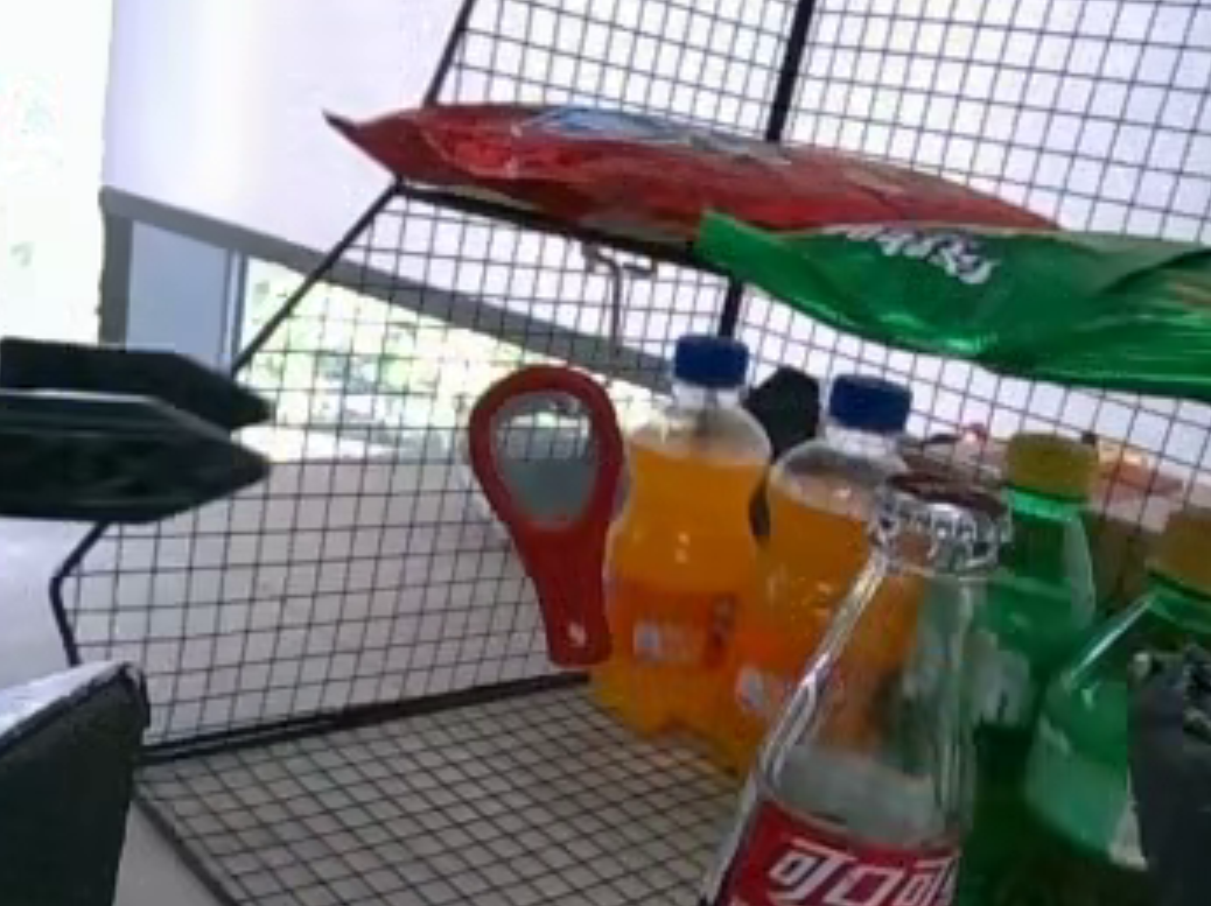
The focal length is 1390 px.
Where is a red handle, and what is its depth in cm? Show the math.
Position in the image: (561, 550)
Opposite edges: (546, 365), (546, 645)
Size in the image = 645 - 365 = 280 px
Real size ≈ 8.7 cm
Depth = focal length * real size / size in the image = 1390 * 8.7 / 280 = 43.2 cm
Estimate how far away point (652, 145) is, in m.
0.386
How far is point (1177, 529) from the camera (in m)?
0.373
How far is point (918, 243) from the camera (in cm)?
29.9
